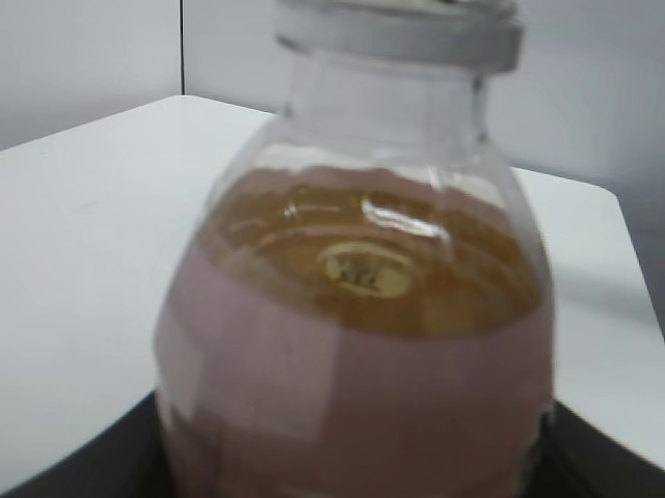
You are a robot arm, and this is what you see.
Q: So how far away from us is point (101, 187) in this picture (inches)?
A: 13.8 inches
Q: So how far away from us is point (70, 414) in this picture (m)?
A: 0.187 metres
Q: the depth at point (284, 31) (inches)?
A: 21.3 inches
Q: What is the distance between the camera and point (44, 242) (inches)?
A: 11.2 inches
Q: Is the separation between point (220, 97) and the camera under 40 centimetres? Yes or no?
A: no
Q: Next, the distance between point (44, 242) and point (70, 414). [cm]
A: 13.1 centimetres
